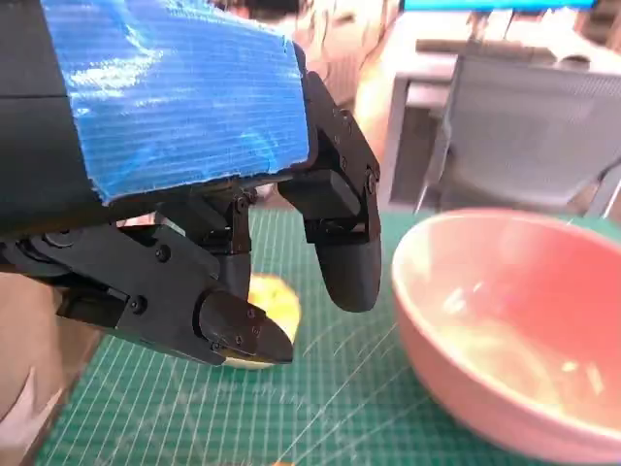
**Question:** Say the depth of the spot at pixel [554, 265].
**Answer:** 31.0 centimetres from the camera.

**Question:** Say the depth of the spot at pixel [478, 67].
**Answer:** 99.0 centimetres from the camera.

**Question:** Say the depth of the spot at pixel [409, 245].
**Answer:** 28.8 centimetres from the camera.

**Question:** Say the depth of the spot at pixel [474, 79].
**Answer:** 101.1 centimetres from the camera.

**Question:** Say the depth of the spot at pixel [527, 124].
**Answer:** 101.5 centimetres from the camera.

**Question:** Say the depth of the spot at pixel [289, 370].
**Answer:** 29.8 centimetres from the camera.

